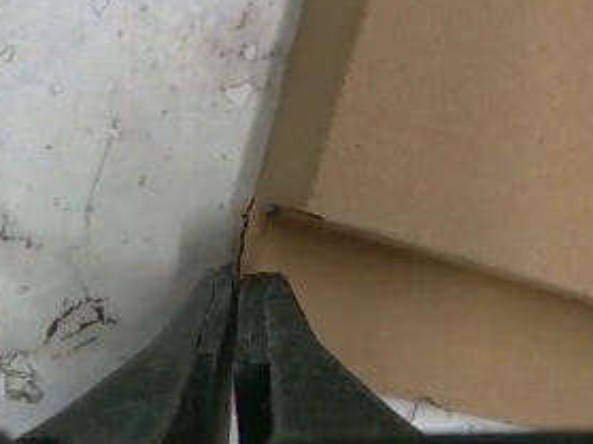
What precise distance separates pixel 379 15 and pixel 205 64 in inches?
1.43

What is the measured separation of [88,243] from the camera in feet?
0.509

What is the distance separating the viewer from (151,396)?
0.293 feet

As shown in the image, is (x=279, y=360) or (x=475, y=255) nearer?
(x=279, y=360)

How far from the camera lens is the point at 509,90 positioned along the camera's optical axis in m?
0.149

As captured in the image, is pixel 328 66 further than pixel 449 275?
No

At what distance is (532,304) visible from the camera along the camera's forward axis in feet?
0.574

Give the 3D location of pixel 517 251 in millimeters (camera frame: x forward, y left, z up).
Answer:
(152, -40, -5)

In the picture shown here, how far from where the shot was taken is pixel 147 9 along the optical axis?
15.5 cm

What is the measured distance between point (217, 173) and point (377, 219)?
0.115 feet

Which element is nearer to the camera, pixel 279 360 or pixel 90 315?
pixel 279 360

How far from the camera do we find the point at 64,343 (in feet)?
0.510

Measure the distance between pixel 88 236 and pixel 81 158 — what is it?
0.048 ft

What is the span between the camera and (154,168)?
158 millimetres

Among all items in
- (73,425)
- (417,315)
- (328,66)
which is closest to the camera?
(73,425)

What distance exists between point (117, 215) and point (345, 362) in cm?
5.2

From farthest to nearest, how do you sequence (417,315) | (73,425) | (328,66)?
(417,315), (328,66), (73,425)

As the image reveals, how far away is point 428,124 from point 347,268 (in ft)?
0.111

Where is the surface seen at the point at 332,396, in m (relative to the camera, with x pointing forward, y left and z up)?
(0.090, -0.004, -0.018)

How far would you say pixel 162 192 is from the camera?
159 mm

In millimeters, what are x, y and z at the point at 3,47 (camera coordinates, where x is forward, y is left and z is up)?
(147, 53, 31)

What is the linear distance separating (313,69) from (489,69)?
32mm

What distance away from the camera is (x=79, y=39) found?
0.496 ft
